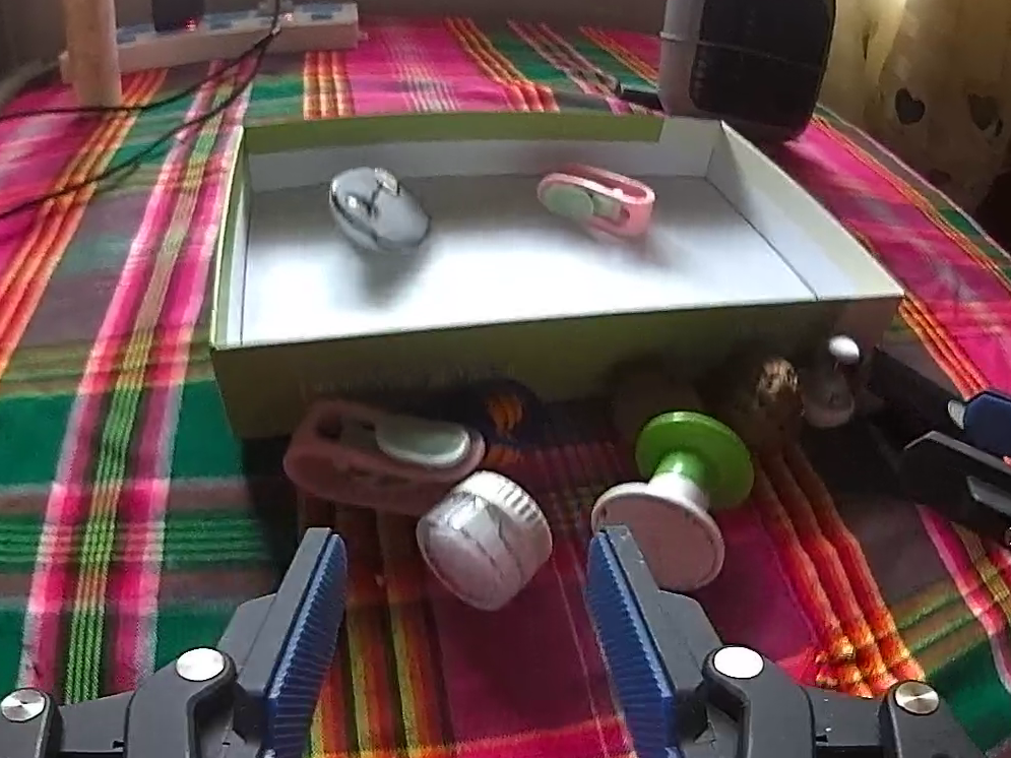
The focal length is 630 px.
Prompt: In a top-bottom mirrored copy of this photo, which side shows the tray at x=813, y=246, left or right?
1. left 2. right
Response: 2

Prompt: In a frame centered on the mouse at x=378, y=207 with image x pointing right, is the x coordinate of the pink clip at x=592, y=199 positive or negative?
1. negative 2. positive
Response: 2

Prompt: Starting at the mouse at x=378, y=207 in the picture, which direction, right or left, leads horizontally to the pink clip at x=592, y=199?
1. left 2. right
Response: 2

Prompt: Does the mouse at x=378, y=207 fail to be farther from the lens than the white cap at x=485, y=538?
1. yes 2. no
Response: 2

